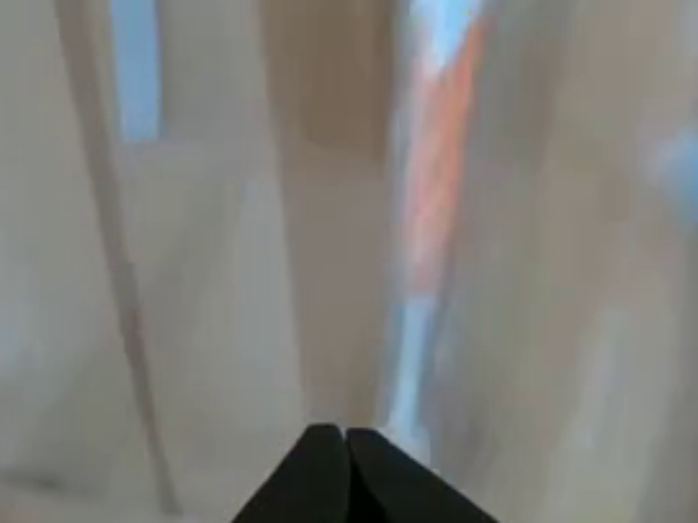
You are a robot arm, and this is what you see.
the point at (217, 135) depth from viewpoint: 7 inches.
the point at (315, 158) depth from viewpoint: 7 inches.
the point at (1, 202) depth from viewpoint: 7 inches.
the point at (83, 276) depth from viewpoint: 8 inches.
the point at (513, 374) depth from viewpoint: 8 inches.
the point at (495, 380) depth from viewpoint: 8 inches.
